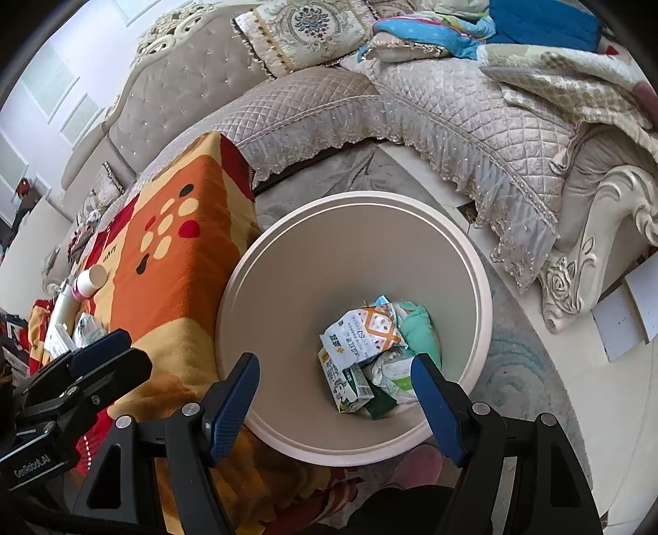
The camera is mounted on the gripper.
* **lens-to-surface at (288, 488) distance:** 17.4 cm.
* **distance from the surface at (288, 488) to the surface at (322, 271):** 27.8 cm.
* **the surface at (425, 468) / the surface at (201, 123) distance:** 162.7 cm.
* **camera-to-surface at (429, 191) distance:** 77.4 cm.
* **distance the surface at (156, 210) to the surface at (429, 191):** 79.5 cm.
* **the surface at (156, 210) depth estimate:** 31.7 cm.
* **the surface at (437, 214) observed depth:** 21.5 cm.
